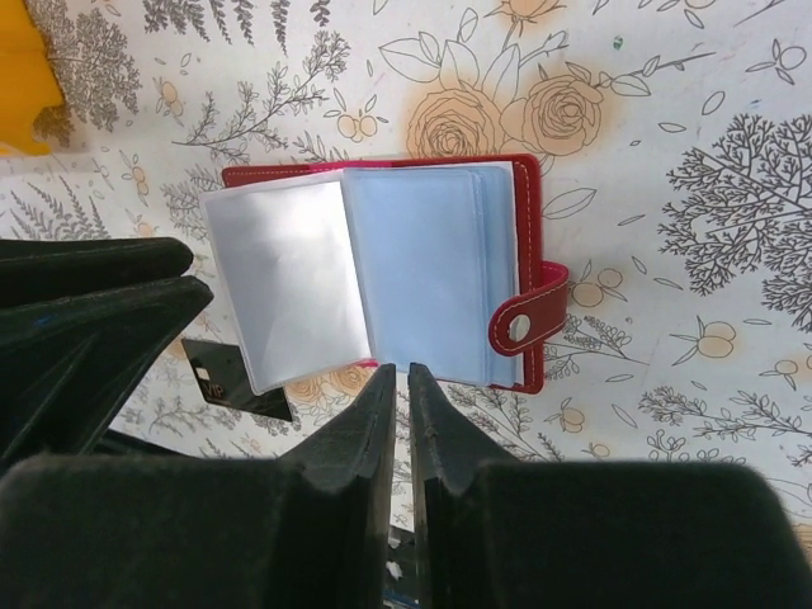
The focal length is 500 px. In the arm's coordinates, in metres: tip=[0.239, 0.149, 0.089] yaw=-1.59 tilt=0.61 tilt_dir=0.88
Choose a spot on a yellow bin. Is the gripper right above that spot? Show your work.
Yellow bin: at (29, 89)
Going straight down, the gripper lands at: (483, 287)
Gap right in the image ≈ -0.259 m
Gap up in the image ≈ 0.065 m
Image right, in the arm's axes = (cos(yaw), sin(yaw)) = (cos(-1.59), sin(-1.59)) = (-0.019, -1.000)
Image up, in the arm's axes = (-sin(yaw), cos(yaw)) = (1.000, -0.019)
Move = gap right × image right + gap up × image up = -0.259 × (-0.019, -1.000) + 0.065 × (1.000, -0.019) = (0.070, 0.258) m
Goal = tip + move = (0.239, 0.149) + (0.070, 0.258) = (0.309, 0.407) m
Distance to move = √(0.070² + 0.258²) = 0.267 m
Lined up (within 0.02 m)? 0.267 ≥ 0.02, so no
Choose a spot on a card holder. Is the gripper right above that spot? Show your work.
Card holder: at (528, 317)
Going straight down, the gripper lands at: (483, 287)
Gap right in the image ≈ 0.026 m
Gap up in the image ≈ 0.006 m, ignoring height (the point only appears below the landing spot because of the viewpoint)
Image right, in the arm's axes = (cos(yaw), sin(yaw)) = (cos(-1.59), sin(-1.59)) = (-0.019, -1.000)
Image up, in the arm's axes = (-sin(yaw), cos(yaw)) = (1.000, -0.019)
Move = gap right × image right + gap up × image up = 0.026 × (-0.019, -1.000) + 0.006 × (1.000, -0.019) = (0.006, -0.026) m
Goal = tip + move = (0.239, 0.149) + (0.006, -0.026) = (0.245, 0.123) m
Distance to move = √(0.006² + (-0.026)²) = 0.027 m
Lined up (within 0.02 m)? 0.027 ≥ 0.02, so no
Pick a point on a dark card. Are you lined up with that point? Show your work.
Dark card: at (218, 367)
Going straight down, the gripper lands at: (483, 287)
Gap right in the image ≈ -0.182 m
Gap up in the image ≈ -0.106 m
Image right, in the arm's axes = (cos(yaw), sin(yaw)) = (cos(-1.59), sin(-1.59)) = (-0.019, -1.000)
Image up, in the arm's axes = (-sin(yaw), cos(yaw)) = (1.000, -0.019)
Move = gap right × image right + gap up × image up = -0.182 × (-0.019, -1.000) + (-0.106) × (1.000, -0.019) = (-0.103, 0.184) m
Goal = tip + move = (0.239, 0.149) + (-0.103, 0.184) = (0.136, 0.333) m
Distance to move = √((-0.103)² + 0.184²) = 0.211 m
Lined up (within 0.02 m)? 0.211 ≥ 0.02, so no
